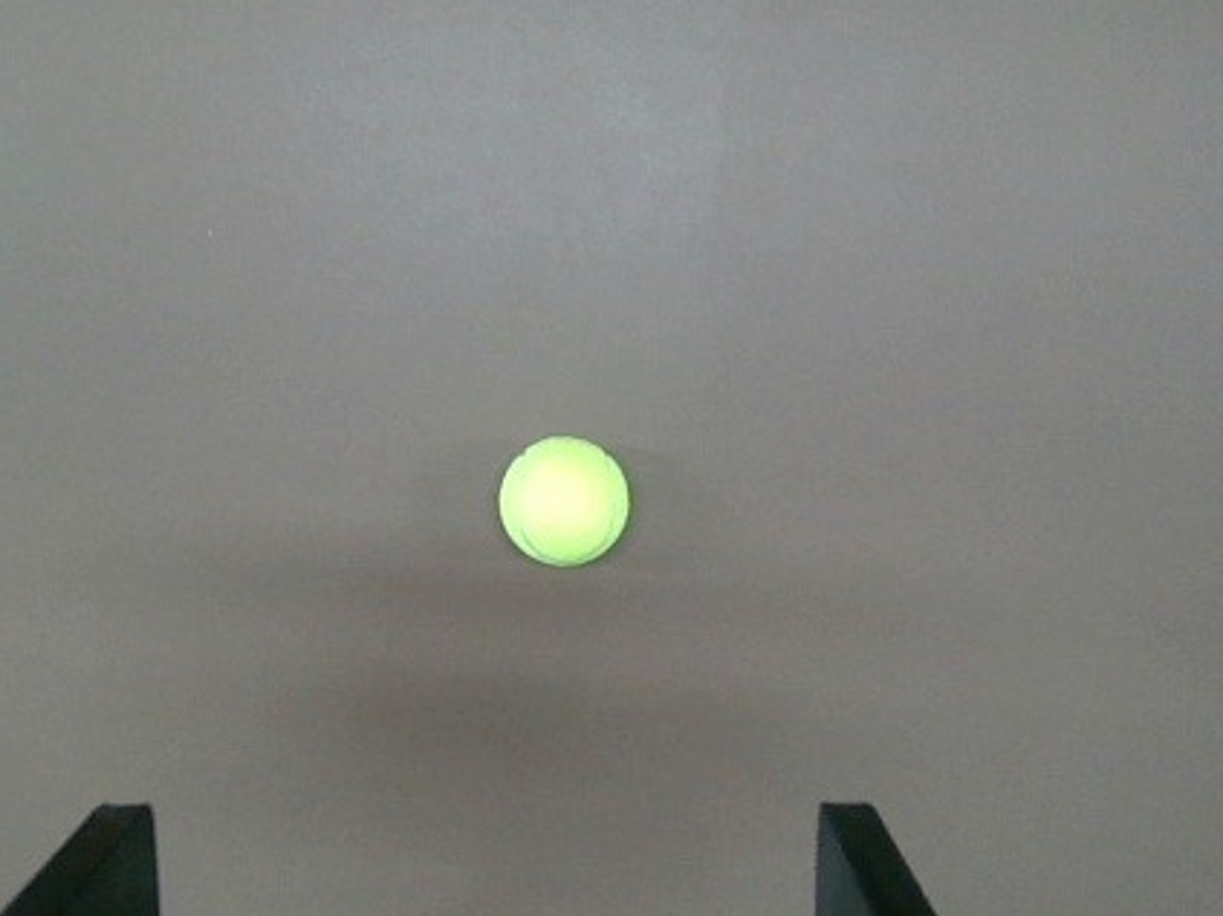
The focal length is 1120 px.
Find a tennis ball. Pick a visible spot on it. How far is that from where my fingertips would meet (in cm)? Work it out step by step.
Where the fingertips would meet: pixel (490, 823), depth ≈ 16.4 cm
Tennis ball: pixel (562, 489), depth ≈ 55.8 cm
Ahead = object depth − fingertip depth = 55.8 − 16.4 = 39.4 cm
Right of the fingertips ≈ 1.1 cm
Down from the fingertips ≈ -1.8 cm
Total distance = √(ahead² + right² + down²) = √(39.4² + 1.1² + (-1.8)²) = 39.5 cm
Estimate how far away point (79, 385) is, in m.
0.610
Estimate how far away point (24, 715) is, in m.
0.625
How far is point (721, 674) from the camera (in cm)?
61.6
